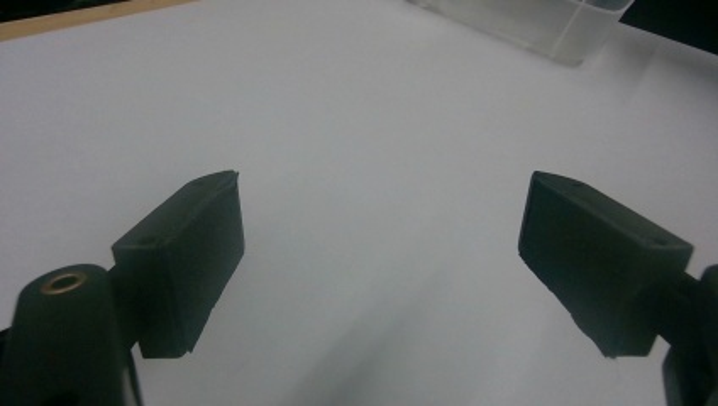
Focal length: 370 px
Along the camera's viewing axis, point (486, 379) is 144 mm out.
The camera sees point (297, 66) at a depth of 287 mm.
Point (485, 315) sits 163 mm from the camera.
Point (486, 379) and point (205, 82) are 246 mm apart.
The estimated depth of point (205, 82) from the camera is 254 mm.
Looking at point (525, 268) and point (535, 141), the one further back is point (535, 141).
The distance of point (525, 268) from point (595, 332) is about 114 mm.
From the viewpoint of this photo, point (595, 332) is 76 mm away.
